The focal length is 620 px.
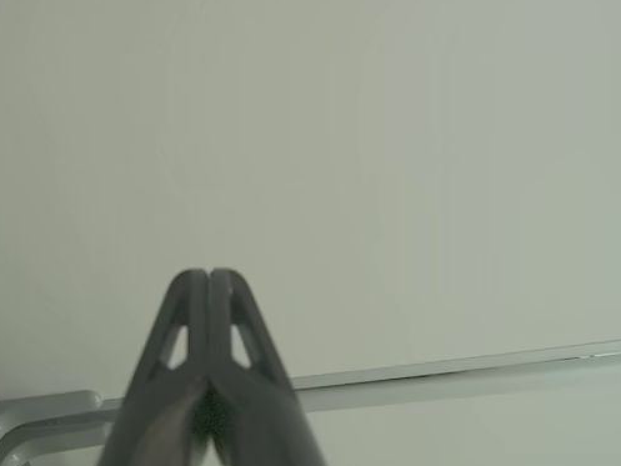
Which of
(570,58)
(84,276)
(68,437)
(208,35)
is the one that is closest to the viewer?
(208,35)

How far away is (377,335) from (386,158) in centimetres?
27.9

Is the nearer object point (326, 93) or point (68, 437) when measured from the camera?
point (326, 93)

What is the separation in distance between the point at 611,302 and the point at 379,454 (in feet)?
1.385

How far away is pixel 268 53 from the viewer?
664 mm

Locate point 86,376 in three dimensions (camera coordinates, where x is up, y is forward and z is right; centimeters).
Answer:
(-21.7, 88.5, -33.4)

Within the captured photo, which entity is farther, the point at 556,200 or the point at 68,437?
the point at 68,437

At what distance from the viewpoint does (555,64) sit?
0.712 meters

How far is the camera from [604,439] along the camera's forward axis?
3.451ft

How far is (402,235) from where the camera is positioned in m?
0.811

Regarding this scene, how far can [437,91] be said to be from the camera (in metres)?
0.713

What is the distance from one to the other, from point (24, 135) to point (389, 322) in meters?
0.544

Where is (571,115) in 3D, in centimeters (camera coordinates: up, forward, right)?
(13.5, 74.8, 29.8)

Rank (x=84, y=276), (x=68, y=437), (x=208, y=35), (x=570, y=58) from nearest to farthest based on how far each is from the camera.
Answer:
(x=208, y=35) < (x=570, y=58) < (x=84, y=276) < (x=68, y=437)

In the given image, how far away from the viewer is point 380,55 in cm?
68.2

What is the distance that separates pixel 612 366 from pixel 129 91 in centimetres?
79.1

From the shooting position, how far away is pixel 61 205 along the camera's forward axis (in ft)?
2.390

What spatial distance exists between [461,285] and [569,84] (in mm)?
286

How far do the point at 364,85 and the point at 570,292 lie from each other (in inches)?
16.93

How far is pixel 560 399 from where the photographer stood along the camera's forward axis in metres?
0.992

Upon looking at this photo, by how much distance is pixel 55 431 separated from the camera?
3.079 ft

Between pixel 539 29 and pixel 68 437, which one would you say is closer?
pixel 539 29

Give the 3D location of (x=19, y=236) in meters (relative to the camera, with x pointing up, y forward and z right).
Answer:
(-0.004, 0.745, -0.370)
